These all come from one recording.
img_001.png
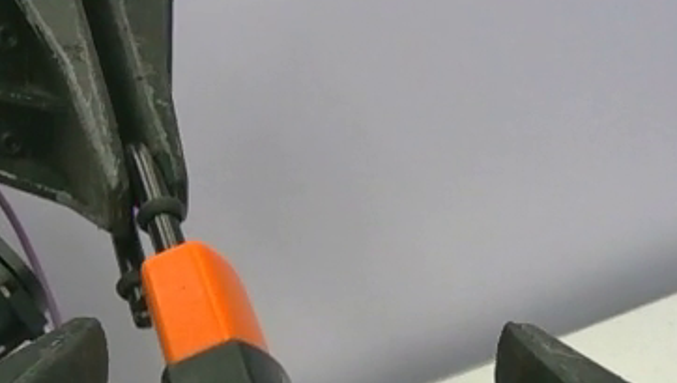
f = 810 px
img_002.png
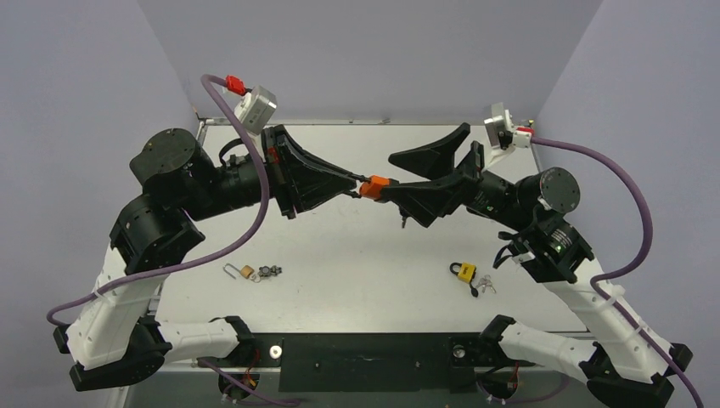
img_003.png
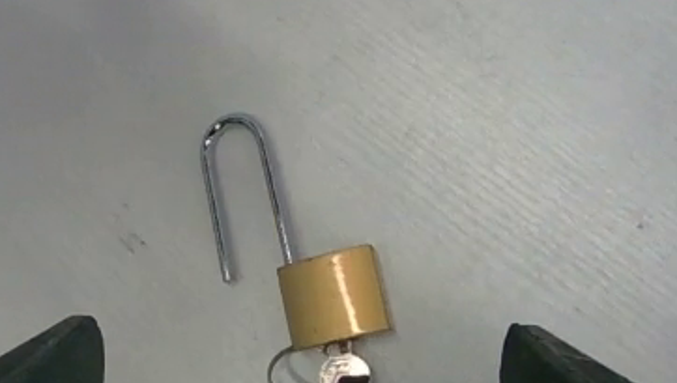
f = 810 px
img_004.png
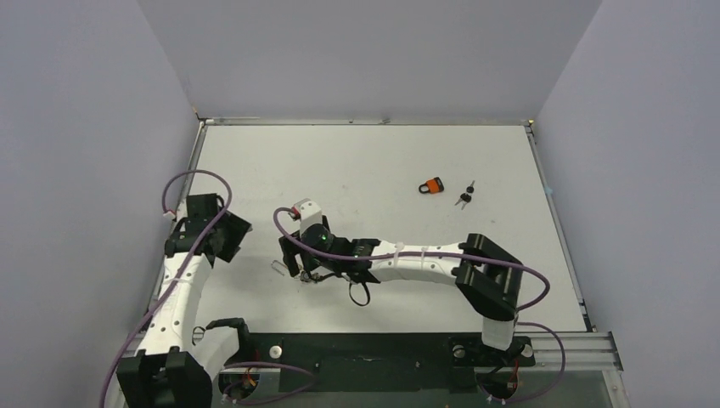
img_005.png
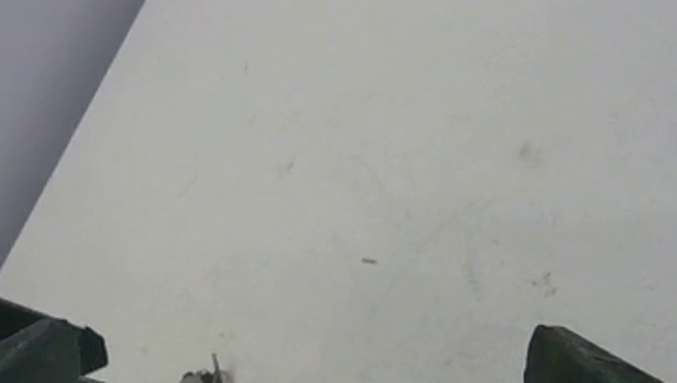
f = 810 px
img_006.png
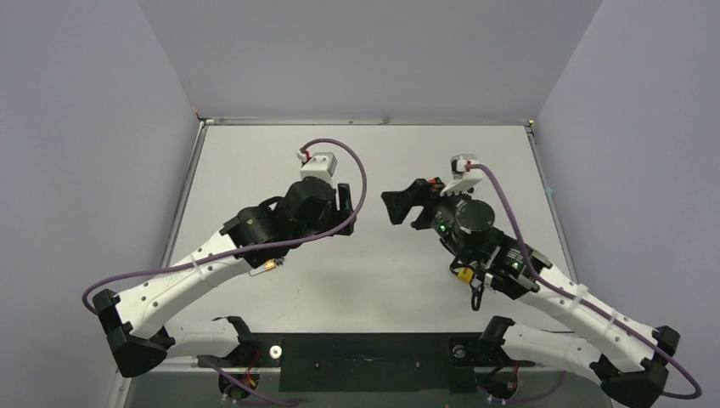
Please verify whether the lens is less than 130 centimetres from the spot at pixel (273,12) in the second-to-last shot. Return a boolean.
True
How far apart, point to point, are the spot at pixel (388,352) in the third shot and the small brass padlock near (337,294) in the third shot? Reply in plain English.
Roughly 2.5 centimetres.
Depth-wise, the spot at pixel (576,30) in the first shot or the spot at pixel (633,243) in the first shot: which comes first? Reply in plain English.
The nearer one is the spot at pixel (576,30) in the first shot.
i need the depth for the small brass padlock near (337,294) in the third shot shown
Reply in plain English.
Somewhere near 23.5 centimetres.
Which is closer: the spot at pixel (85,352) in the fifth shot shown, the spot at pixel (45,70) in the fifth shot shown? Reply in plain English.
The spot at pixel (85,352) in the fifth shot shown is nearer the lens.
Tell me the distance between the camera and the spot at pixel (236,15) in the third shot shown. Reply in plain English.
27.1 centimetres from the camera.
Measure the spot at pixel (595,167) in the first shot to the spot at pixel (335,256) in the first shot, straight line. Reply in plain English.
30.0 centimetres or so.
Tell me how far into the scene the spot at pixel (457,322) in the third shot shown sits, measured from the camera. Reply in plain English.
23.9 centimetres, roughly.
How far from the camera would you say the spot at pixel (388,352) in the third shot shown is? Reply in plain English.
The camera is 24.2 centimetres from the spot at pixel (388,352) in the third shot shown.
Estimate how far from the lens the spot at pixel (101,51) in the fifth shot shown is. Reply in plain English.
Estimated at 89.1 centimetres.
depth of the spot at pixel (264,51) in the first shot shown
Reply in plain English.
Approximately 74.6 centimetres.
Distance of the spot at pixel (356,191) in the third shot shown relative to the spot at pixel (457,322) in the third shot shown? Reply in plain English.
Around 5.0 centimetres, point to point.
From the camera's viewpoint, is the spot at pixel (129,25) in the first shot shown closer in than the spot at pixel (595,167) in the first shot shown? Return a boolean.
True
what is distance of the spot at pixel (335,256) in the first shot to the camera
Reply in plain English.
That's 85.1 centimetres.
